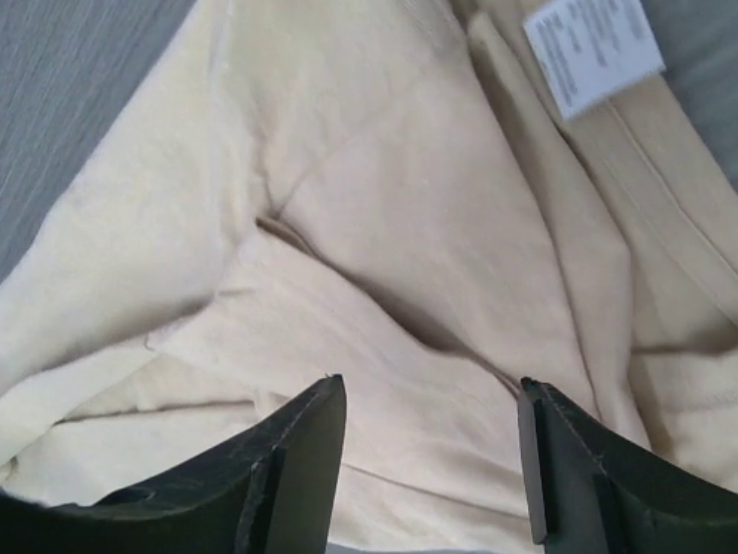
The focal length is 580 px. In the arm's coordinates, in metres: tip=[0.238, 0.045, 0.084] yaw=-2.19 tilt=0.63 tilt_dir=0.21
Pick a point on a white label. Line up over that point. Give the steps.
White label: at (591, 37)
Going straight down, the gripper lands at: (526, 298)
Gap right in the picture ≈ 0.015 m
Gap up in the picture ≈ 0.082 m
Picture right, in the arm's axes = (cos(yaw), sin(yaw)) = (cos(-2.19), sin(-2.19)) = (-0.580, -0.814)
Picture up, in the arm's axes = (-sin(yaw), cos(yaw)) = (0.814, -0.580)
Move = gap right × picture right + gap up × picture up = 0.015 × (-0.580, -0.814) + 0.082 × (0.814, -0.580) = (0.058, -0.060) m
Goal = tip + move = (0.238, 0.045) + (0.058, -0.060) = (0.296, -0.015) m
Distance to move = √(0.058² + (-0.060)²) = 0.083 m
Lined up to begin with (within 0.02 m)? 0.083 ≥ 0.02, so no
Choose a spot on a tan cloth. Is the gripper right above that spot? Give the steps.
Tan cloth: at (456, 243)
Going straight down, the gripper lands at: (526, 298)
Gap right in the picture ≈ -0.024 m
Gap up in the picture ≈ 0.017 m
Picture right, in the arm's axes = (cos(yaw), sin(yaw)) = (cos(-2.19), sin(-2.19)) = (-0.580, -0.814)
Picture up, in the arm's axes = (-sin(yaw), cos(yaw)) = (0.814, -0.580)
Move = gap right × picture right + gap up × picture up = -0.024 × (-0.580, -0.814) + 0.017 × (0.814, -0.580) = (0.028, 0.010) m
Goal = tip + move = (0.238, 0.045) + (0.028, 0.010) = (0.266, 0.055) m
Distance to move = √(0.028² + 0.010²) = 0.030 m
Lined up (within 0.02 m)? 0.030 ≥ 0.02, so no
